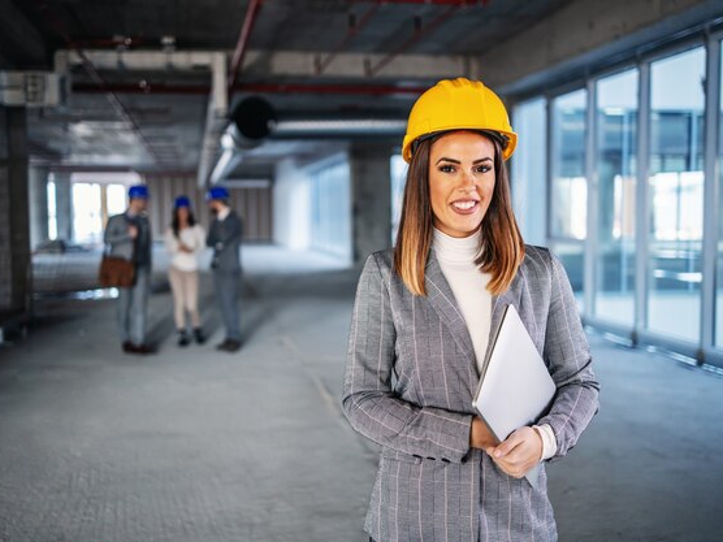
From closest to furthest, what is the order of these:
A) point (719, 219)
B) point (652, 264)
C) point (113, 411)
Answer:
point (113, 411) < point (719, 219) < point (652, 264)

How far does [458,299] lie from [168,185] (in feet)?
109

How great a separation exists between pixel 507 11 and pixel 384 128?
3963 millimetres

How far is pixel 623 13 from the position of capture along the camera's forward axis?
23.0 feet

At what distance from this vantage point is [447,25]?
8976 millimetres

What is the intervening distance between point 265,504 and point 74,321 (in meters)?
6.98

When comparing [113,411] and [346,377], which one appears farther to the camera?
[113,411]

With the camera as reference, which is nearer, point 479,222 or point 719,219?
point 479,222

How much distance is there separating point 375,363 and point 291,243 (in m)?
28.0

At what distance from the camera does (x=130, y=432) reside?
188 inches

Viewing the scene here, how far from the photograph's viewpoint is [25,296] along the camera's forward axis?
912cm

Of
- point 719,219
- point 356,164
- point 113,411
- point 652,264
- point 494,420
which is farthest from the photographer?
point 356,164

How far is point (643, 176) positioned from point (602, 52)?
4.67ft

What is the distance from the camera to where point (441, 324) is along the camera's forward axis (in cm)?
139

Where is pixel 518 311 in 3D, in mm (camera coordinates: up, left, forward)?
(-81, -314, 1431)

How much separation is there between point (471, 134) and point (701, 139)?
257 inches

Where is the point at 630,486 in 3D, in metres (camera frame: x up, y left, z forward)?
(-1.15, -1.43, 3.80)

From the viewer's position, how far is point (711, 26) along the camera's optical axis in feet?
21.3

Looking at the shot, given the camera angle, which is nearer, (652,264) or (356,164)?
(652,264)

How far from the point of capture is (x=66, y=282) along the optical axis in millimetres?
14681

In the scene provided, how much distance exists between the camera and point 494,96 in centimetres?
143

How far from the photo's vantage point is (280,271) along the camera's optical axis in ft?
57.3

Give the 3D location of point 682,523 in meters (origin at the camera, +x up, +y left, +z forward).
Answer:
(-1.18, -1.50, 3.35)
